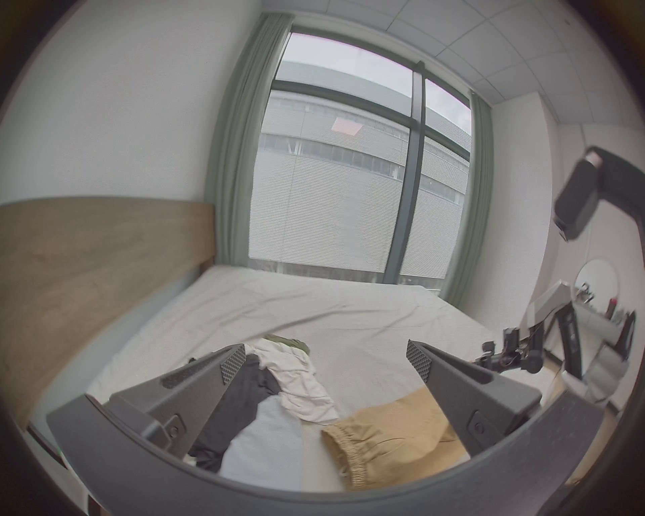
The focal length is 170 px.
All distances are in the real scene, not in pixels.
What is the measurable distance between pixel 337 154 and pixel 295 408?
163.5 cm

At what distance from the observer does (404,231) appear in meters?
1.52

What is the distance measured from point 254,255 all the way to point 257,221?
28.3 cm

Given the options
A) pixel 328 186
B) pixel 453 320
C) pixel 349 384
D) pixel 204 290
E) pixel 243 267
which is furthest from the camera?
pixel 328 186

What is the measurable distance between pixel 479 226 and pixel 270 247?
2.21 m

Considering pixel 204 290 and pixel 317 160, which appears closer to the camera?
pixel 204 290

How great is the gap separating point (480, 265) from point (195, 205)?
108.37 inches

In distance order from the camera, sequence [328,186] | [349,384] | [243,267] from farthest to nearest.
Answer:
[328,186] > [243,267] > [349,384]

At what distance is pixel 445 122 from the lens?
1.36 m

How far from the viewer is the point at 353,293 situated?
3.896 ft

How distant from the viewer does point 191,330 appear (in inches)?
21.07

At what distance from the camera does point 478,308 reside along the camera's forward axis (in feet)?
5.09

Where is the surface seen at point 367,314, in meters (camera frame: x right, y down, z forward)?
(0.253, 0.317, 0.925)

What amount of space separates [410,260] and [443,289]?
22.81 inches

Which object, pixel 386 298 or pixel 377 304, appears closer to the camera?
pixel 377 304

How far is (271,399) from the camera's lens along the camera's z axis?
36.4cm

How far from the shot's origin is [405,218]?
4.953 ft

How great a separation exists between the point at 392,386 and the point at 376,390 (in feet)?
0.22

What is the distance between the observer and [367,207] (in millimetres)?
1528

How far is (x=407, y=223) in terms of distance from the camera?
58.89 inches

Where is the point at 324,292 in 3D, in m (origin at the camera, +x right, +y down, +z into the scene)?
(0.019, 0.224, 1.127)

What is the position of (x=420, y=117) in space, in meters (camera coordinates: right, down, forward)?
(0.958, -1.366, 1.260)

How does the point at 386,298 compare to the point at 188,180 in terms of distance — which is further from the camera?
the point at 386,298
